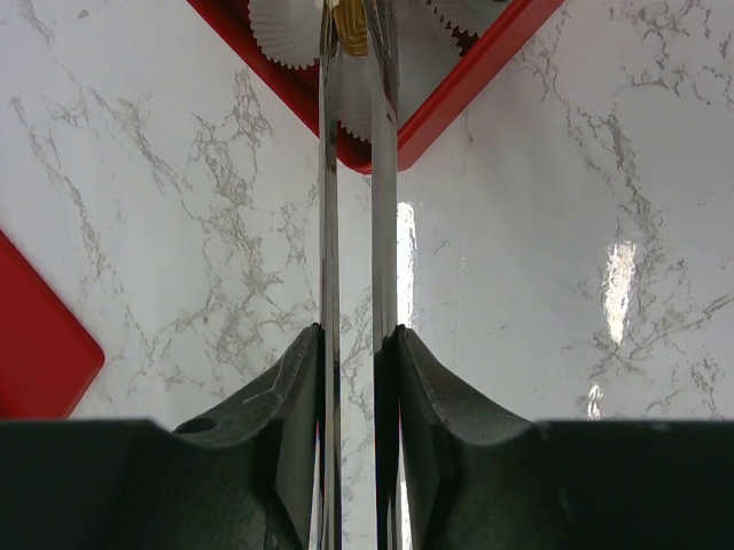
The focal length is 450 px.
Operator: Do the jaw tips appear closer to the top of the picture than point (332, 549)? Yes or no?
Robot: Yes
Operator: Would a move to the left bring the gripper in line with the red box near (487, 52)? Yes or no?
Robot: No
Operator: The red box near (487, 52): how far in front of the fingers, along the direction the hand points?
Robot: 4.8 in
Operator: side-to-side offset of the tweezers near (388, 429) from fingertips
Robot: Right 0.3 in
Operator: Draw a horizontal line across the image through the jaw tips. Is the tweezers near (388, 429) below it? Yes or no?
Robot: Yes
